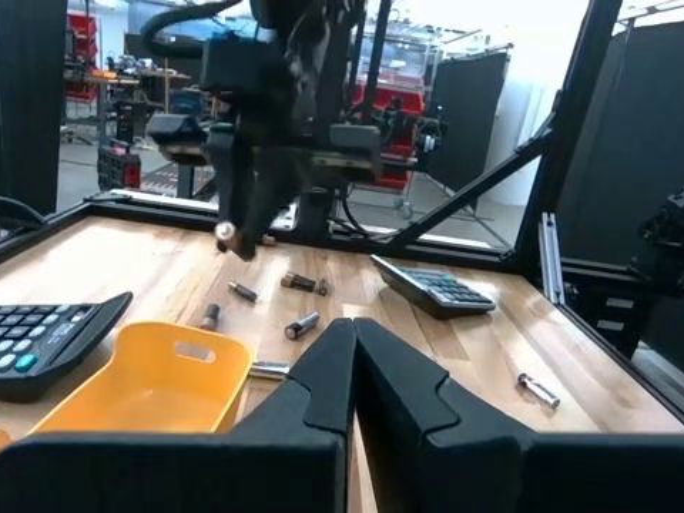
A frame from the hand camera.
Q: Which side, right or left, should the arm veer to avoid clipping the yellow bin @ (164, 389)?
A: Right.
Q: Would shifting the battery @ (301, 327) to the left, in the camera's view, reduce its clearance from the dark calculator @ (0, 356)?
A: Yes.
